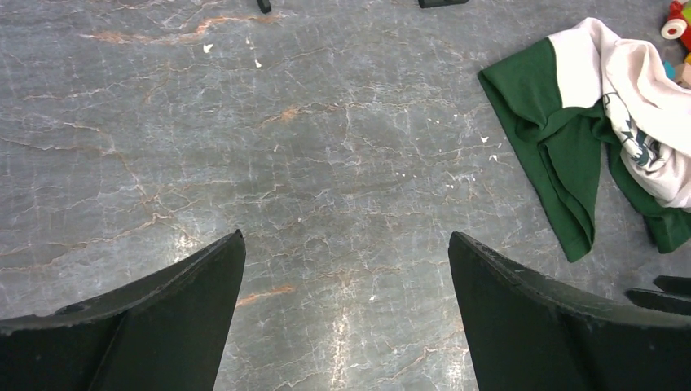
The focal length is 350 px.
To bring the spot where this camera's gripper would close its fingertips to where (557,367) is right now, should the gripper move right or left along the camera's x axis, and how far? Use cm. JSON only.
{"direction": "right", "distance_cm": 4.4}

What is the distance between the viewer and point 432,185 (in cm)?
38.6

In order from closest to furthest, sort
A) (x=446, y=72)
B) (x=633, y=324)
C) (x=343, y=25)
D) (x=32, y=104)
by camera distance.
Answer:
1. (x=633, y=324)
2. (x=32, y=104)
3. (x=343, y=25)
4. (x=446, y=72)

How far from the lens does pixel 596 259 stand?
1.470 feet

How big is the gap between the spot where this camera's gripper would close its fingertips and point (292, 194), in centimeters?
19.7

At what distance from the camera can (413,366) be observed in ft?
1.16

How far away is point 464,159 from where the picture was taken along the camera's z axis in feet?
1.32

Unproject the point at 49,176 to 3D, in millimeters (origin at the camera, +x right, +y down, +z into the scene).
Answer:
(-242, -16, 279)

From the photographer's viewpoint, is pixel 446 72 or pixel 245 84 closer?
pixel 245 84

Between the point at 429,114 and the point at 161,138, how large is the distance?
0.27m

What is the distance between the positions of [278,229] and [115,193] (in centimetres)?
13.8

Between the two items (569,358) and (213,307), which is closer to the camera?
(569,358)

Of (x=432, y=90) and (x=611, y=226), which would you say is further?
(x=611, y=226)

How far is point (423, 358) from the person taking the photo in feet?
1.18

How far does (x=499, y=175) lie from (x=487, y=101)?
9.1cm

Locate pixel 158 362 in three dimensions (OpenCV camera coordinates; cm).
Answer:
(-4.5, 3.8, 8.1)

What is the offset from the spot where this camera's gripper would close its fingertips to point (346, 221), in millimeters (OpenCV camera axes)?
(-3, 6, 202)

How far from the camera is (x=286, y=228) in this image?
1.089 ft

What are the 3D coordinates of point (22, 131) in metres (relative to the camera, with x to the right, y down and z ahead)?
(-0.261, -0.052, 0.277)

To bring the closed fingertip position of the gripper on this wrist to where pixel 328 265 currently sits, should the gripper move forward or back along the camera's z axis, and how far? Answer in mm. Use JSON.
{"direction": "forward", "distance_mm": 191}

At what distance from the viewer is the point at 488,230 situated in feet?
1.32

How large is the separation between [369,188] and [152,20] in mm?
255

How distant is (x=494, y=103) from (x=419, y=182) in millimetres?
146

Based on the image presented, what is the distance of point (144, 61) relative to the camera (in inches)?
12.23

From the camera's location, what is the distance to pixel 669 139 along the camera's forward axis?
1.404 ft

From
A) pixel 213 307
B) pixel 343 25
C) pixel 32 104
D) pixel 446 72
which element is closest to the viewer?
pixel 213 307

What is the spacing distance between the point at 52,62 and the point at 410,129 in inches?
12.96
